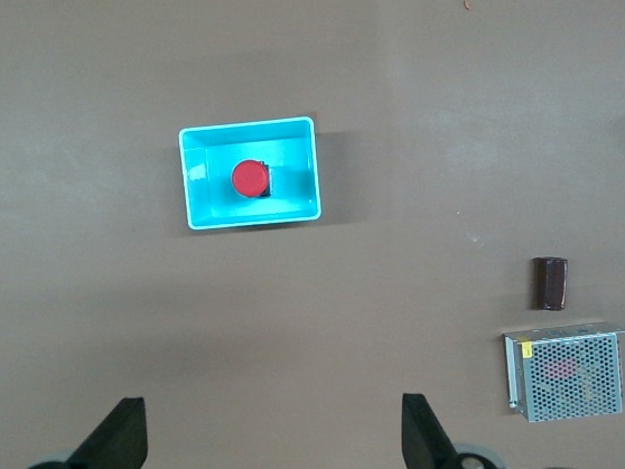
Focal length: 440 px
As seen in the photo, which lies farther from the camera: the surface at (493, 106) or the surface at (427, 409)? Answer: surface at (493, 106)
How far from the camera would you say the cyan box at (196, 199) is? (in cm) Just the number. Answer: 49.6
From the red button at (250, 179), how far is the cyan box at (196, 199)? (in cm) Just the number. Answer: 8.0
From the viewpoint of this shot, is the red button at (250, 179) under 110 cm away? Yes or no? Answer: Yes
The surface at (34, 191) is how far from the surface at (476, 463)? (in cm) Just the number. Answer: 60.0
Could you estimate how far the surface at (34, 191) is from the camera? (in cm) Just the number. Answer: 54.2
